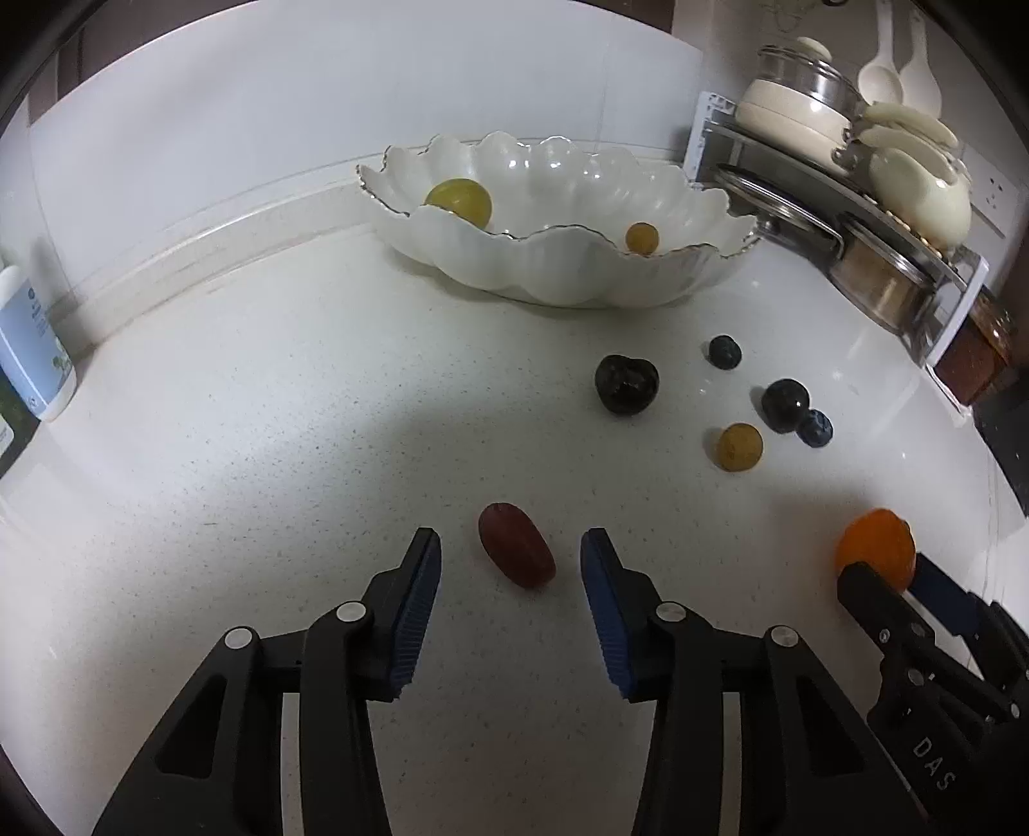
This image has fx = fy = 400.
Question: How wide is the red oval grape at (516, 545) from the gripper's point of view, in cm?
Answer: 1.9 centimetres

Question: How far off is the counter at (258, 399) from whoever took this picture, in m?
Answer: 0.173 metres

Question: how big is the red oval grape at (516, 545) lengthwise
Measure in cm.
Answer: 3.3 centimetres

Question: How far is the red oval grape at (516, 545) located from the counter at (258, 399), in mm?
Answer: 150 millimetres

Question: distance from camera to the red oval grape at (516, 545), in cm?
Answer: 12.5 centimetres

